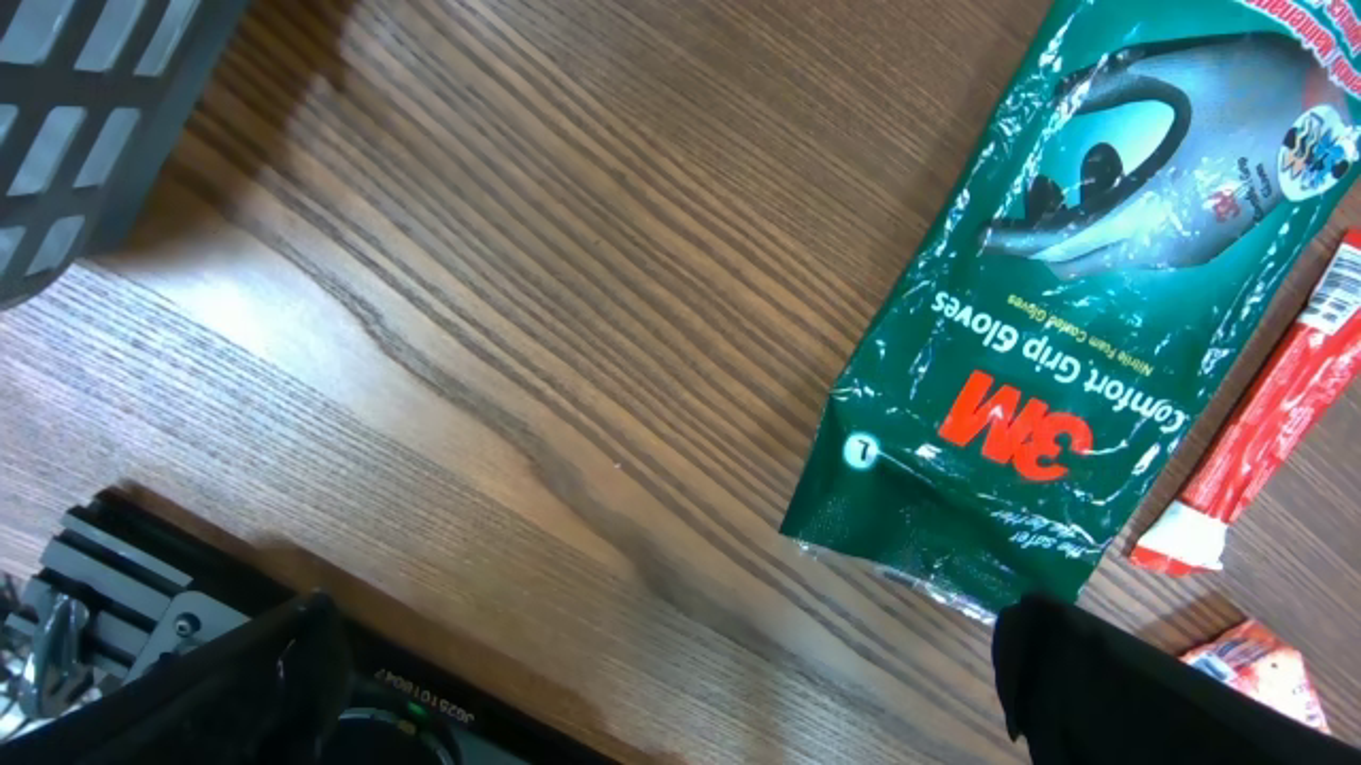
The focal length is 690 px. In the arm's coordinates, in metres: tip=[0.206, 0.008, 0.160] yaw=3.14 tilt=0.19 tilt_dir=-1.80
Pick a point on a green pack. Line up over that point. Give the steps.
Green pack: pixel (1160, 173)
Going straight down, the gripper lands at: (660, 350)
Error right in the image ≈ 0.173 m
Error up in the image ≈ 0.067 m
Image right, in the arm's axes = (cos(yaw), sin(yaw)) = (cos(3.14), sin(3.14)) = (-1.000, 0.002)
Image up, in the arm's axes = (-sin(yaw), cos(yaw)) = (-0.002, -1.000)
Move = error right * image right + error up * image up = 0.173 * (-1.000, 0.002) + 0.067 * (-0.002, -1.000) = (-0.173, -0.067) m
New position = tip + move = (0.206, 0.008) + (-0.173, -0.067) = (0.033, -0.059) m
Distance to move = sqrt((-0.173)^2 + (-0.067)^2) = 0.186 m
Lined up before the move (within 0.02 m)? 0.186 >= 0.02, so no
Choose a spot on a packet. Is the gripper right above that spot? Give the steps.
Packet: pixel (1311, 368)
Going straight down, the gripper lands at: (660, 350)
Error right in the image ≈ 0.257 m
Error up in the image ≈ -0.005 m
Image right, in the arm's axes = (cos(yaw), sin(yaw)) = (cos(3.14), sin(3.14)) = (-1.000, 0.002)
Image up, in the arm's axes = (-sin(yaw), cos(yaw)) = (-0.002, -1.000)
Move = error right * image right + error up * image up = 0.257 * (-1.000, 0.002) + (-0.005) * (-0.002, -1.000) = (-0.257, 0.006) m
New position = tip + move = (0.206, 0.008) + (-0.257, 0.006) = (-0.051, 0.014) m
Distance to move = sqrt((-0.257)^2 + 0.006^2) = 0.257 m
Lined up (within 0.02 m)? 0.257 >= 0.02, so no
